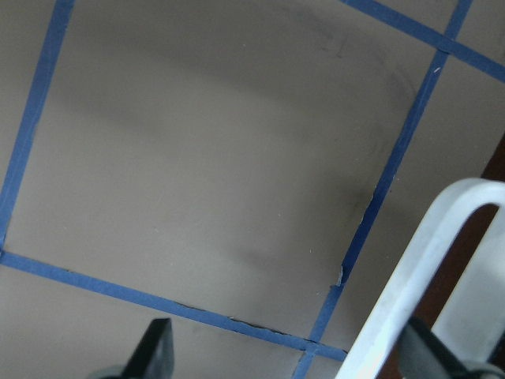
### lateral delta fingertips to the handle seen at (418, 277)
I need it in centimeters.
4.6cm to the right.

